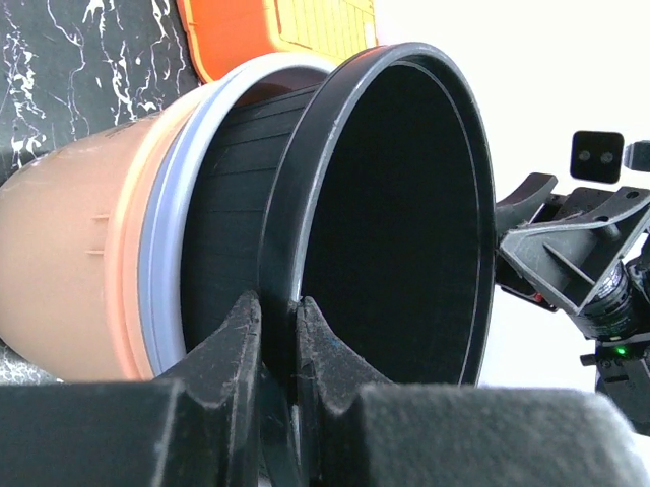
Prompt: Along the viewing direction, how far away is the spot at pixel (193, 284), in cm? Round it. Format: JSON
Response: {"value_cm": 18}

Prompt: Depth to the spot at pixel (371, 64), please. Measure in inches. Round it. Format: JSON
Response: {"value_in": 7}

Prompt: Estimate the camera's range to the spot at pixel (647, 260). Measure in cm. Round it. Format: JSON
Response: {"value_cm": 37}

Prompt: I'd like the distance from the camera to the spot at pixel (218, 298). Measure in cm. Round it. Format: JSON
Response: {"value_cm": 17}

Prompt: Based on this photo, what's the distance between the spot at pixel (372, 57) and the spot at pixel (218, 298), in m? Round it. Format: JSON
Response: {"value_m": 0.11}

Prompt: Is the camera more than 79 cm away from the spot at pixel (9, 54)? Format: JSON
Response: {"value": false}

